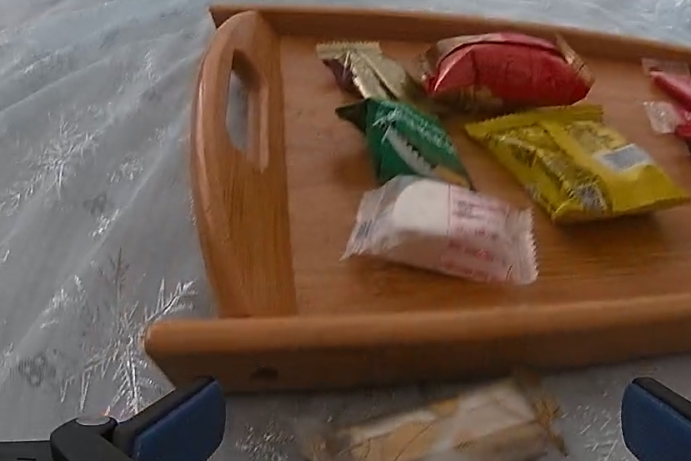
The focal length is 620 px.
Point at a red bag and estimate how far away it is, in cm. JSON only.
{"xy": [506, 68], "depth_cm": 28.6}
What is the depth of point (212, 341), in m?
0.15
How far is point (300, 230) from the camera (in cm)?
22.0
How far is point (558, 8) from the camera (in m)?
0.48
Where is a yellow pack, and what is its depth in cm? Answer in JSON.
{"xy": [577, 159], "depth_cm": 25.5}
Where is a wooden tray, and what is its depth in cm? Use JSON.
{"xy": [532, 326], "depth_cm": 17.7}
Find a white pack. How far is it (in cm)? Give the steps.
Location: (439, 227)
Edges: (357, 213), (534, 242)
Size in pixels = √((534 - 357)² + (242 - 213)²) = 179 px
True size ≈ 6.3 cm
Depth = focal length · true size / size in pixels = 620 · 6.3 / 179 = 21.8 cm
